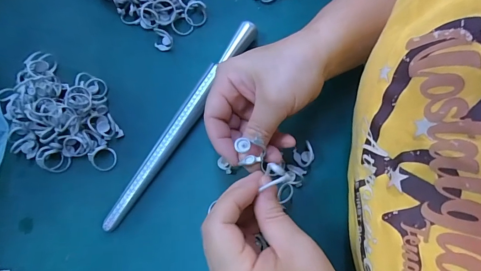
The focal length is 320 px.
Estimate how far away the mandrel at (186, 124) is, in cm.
30.5
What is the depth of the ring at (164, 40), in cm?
34.4
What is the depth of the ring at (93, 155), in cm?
30.0
